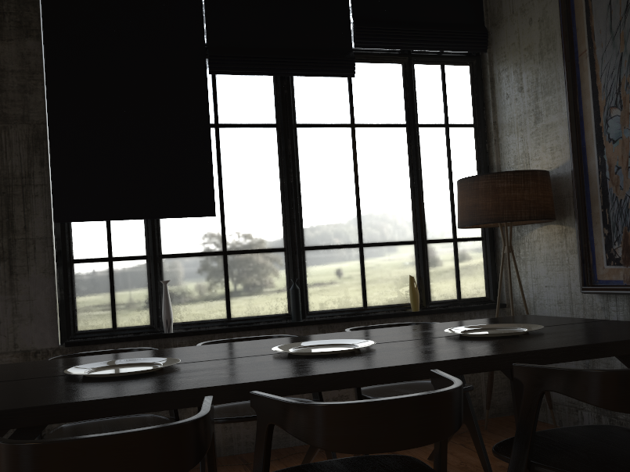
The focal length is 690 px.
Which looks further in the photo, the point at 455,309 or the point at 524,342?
the point at 455,309

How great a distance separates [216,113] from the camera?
5.63 m

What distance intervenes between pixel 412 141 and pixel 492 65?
1054 mm

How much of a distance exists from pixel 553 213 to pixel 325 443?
378cm

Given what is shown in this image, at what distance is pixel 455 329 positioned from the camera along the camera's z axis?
3968 mm

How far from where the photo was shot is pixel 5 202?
498cm

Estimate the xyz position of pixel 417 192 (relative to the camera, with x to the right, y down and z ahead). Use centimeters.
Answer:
(90, -38, 614)

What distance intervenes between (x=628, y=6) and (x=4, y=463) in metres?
4.68

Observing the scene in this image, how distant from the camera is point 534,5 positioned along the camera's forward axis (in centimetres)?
580

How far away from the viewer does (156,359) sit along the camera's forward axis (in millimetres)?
3389

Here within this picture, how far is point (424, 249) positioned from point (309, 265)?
3.48 ft

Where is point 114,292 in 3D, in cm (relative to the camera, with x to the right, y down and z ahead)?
(-154, 44, 528)

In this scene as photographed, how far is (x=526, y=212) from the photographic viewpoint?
17.2ft

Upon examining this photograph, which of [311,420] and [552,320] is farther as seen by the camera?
[552,320]

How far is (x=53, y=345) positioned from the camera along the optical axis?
501cm

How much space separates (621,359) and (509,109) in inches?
131

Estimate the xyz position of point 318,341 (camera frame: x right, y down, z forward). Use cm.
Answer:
(2, 57, 375)

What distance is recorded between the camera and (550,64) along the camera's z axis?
18.5 feet

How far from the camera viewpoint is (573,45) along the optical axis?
5.36m

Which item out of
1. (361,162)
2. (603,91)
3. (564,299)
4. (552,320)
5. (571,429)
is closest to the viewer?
(571,429)

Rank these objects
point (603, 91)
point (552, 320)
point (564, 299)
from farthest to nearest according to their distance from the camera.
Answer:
point (564, 299)
point (603, 91)
point (552, 320)

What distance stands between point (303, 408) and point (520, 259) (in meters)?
4.34
